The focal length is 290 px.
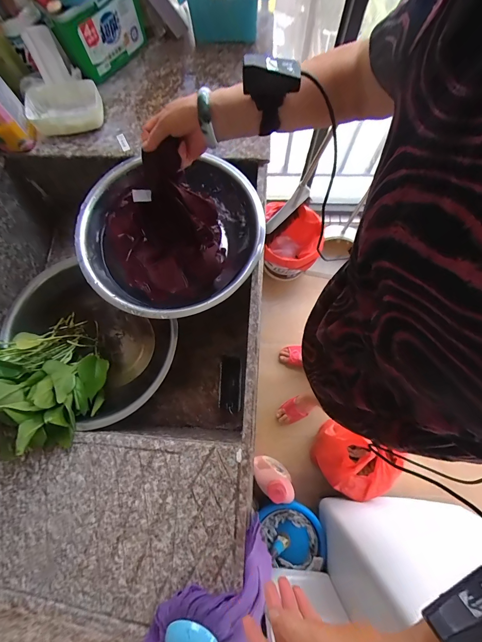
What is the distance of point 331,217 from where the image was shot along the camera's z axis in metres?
1.419

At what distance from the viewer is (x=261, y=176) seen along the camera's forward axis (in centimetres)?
61.6

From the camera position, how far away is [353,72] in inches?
14.71

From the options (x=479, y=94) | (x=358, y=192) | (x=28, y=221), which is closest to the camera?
(x=479, y=94)

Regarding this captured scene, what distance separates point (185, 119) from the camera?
392 millimetres

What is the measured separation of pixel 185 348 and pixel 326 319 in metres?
0.341

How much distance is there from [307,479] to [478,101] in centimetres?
125.1

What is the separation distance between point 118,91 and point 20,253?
1.449 feet

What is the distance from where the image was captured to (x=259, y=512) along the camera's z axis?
3.216 ft

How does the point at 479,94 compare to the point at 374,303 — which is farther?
the point at 374,303

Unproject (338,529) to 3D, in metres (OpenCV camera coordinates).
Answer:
(0.335, 0.720, 1.002)

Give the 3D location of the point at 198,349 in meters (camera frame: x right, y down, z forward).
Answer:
(-0.106, 0.070, 0.721)

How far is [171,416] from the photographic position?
0.695 metres

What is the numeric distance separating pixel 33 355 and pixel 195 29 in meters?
0.807

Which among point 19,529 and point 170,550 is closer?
point 170,550

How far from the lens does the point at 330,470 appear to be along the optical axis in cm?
103.0

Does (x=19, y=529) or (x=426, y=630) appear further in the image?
(x=19, y=529)

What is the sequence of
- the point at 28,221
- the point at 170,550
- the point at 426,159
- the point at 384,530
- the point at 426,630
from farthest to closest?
the point at 384,530 → the point at 28,221 → the point at 170,550 → the point at 426,630 → the point at 426,159

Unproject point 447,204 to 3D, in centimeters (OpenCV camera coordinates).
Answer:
(14.8, -8.4, 20.8)

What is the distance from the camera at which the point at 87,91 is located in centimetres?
61.2

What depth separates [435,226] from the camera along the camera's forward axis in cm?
21.9

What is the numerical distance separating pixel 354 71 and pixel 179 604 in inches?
30.05

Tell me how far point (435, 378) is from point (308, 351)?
498 mm
